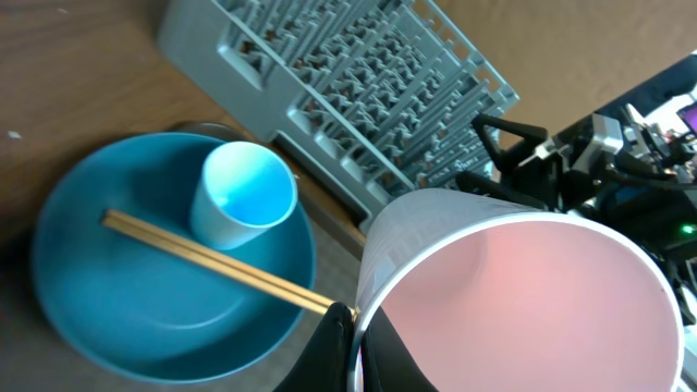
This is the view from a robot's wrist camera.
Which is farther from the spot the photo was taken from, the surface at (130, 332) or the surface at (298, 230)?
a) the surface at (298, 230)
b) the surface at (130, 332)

a)

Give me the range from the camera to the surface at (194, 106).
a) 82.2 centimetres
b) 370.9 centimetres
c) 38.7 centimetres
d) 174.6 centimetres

c)

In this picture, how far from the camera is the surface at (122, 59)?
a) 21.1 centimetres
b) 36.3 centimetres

b)

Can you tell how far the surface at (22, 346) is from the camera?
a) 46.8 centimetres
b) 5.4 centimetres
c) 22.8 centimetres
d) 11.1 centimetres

c)

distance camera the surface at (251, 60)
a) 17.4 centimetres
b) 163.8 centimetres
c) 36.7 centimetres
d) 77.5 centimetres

c)

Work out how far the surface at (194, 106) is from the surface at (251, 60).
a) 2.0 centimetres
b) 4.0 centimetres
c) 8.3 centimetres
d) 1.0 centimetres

c)

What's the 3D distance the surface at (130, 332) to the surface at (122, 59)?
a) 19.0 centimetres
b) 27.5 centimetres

b)

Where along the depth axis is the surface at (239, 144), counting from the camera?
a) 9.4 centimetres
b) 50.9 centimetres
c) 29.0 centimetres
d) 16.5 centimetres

c)

